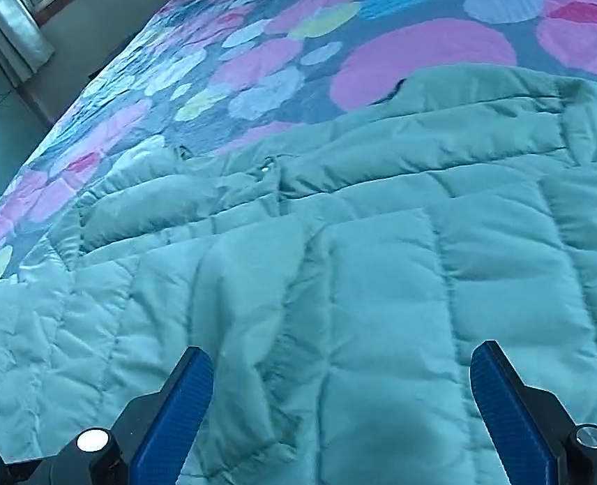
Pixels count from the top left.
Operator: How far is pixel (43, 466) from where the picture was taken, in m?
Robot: 0.069 metres.
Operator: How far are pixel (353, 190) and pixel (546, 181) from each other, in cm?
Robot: 9.7 centimetres.
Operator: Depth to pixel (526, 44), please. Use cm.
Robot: 27.9 centimetres.
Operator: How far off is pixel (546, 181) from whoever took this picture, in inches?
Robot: 6.7 inches.
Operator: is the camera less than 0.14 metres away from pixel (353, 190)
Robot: Nope.
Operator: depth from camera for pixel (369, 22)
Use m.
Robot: 0.413 metres.
